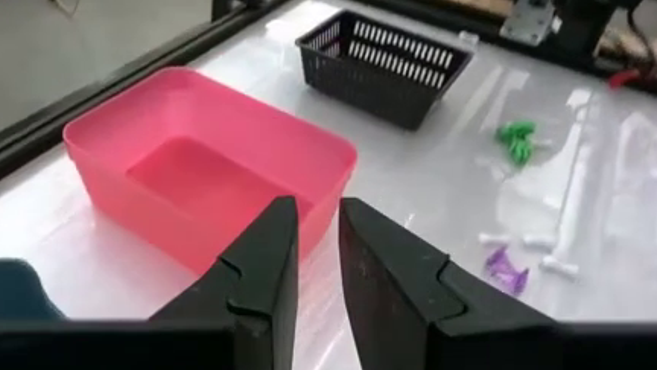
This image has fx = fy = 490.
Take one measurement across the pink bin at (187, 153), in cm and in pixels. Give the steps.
Real span ≈ 13.7 cm
Opposite edges: (164, 248), (235, 90)
Apparent span = sqrt((235 - 164)^2 + (248 - 90)^2) = 173 px
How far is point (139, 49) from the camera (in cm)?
222.0
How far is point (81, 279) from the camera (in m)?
0.331
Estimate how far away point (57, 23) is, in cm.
236.2
